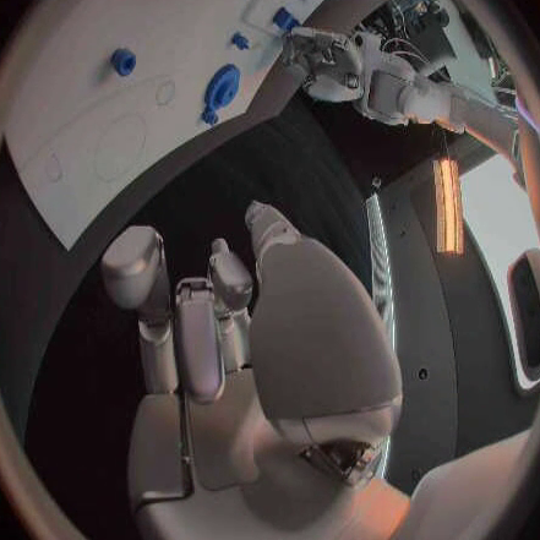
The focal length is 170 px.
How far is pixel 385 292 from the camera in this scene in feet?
4.776

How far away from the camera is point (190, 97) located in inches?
5.73

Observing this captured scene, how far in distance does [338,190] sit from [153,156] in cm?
188.0

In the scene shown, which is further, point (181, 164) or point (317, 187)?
point (317, 187)

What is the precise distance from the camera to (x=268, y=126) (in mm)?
1193

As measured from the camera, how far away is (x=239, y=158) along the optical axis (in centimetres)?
92.0

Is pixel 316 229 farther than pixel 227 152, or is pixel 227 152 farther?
pixel 316 229

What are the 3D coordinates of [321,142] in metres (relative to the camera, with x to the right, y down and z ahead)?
(0.653, -1.294, 1.801)

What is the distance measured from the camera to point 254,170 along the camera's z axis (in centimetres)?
97.1

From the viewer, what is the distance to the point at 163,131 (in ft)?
0.493

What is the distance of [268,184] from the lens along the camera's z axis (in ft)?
3.355

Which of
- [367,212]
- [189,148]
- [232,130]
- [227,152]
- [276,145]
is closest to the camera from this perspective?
[189,148]

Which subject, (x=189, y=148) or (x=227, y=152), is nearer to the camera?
(x=189, y=148)

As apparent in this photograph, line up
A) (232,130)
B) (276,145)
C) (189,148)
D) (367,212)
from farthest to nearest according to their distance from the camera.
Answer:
1. (367,212)
2. (276,145)
3. (232,130)
4. (189,148)

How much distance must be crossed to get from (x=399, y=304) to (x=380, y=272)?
15.85 inches

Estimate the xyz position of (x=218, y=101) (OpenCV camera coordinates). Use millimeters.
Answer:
(-72, -190, 178)

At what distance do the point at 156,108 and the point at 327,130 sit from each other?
267.3cm

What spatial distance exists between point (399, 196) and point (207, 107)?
8.614 feet

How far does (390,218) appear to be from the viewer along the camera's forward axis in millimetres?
1827

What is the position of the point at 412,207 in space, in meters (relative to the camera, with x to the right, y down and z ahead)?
(1.818, -0.642, 1.594)

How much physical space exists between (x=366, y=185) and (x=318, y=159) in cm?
111.8

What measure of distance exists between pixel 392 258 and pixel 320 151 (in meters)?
1.290

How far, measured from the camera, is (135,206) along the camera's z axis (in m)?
0.207
